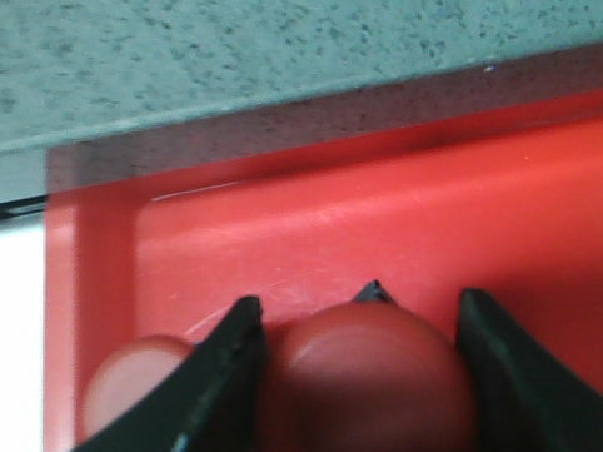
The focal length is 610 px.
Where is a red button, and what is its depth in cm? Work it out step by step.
Position in the image: (368, 395)
Edges: (262, 394), (471, 394)
Apparent span = 471 - 262 = 209 px
True span ≈ 3.2 cm
Depth = focal length × true span / apparent span = 610 × 3.2 / 209 = 9.3 cm
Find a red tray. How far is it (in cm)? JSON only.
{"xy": [562, 227], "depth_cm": 24.5}
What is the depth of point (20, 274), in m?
0.264
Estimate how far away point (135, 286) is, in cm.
25.7
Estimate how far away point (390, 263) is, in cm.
24.7
